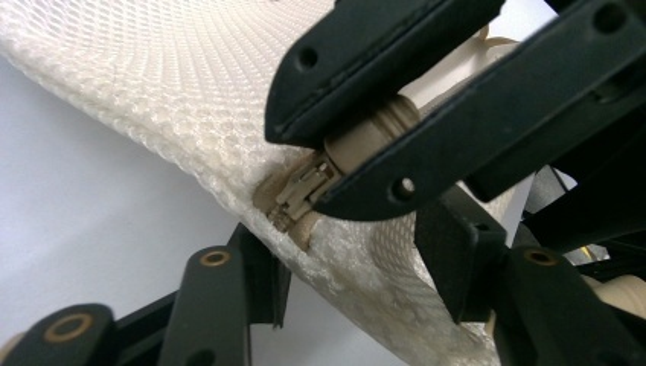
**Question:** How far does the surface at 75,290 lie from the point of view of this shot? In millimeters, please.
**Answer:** 90 mm.

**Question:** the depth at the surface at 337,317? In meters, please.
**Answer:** 0.122 m.

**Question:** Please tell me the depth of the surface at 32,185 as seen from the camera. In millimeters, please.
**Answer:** 96 mm.

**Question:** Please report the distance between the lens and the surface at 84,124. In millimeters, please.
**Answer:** 110 mm.

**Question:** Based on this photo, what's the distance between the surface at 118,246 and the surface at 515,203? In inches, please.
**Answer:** 8.1 in.

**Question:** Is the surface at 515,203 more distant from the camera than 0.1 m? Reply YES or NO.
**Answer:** YES.

